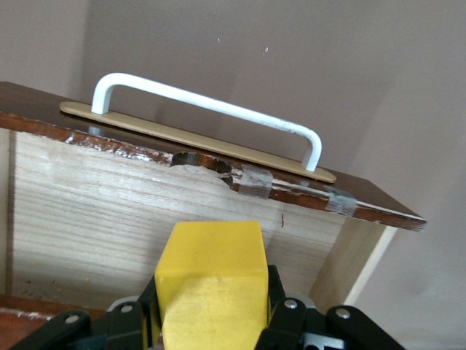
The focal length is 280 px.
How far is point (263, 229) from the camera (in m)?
0.266
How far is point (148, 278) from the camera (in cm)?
27.8
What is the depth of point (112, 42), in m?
0.301
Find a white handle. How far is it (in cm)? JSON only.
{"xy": [104, 87], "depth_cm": 18.3}
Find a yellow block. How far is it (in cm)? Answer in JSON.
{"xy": [212, 276], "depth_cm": 12.4}
